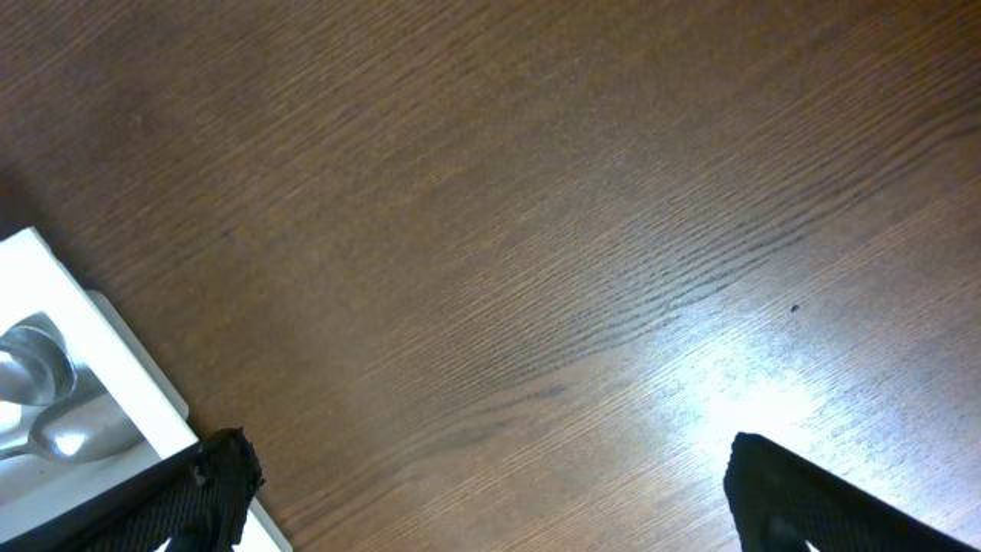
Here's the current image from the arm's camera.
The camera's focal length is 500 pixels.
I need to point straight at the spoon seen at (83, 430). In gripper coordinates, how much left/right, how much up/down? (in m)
0.203 left and 0.103 down

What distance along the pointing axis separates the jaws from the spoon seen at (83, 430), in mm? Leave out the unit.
120

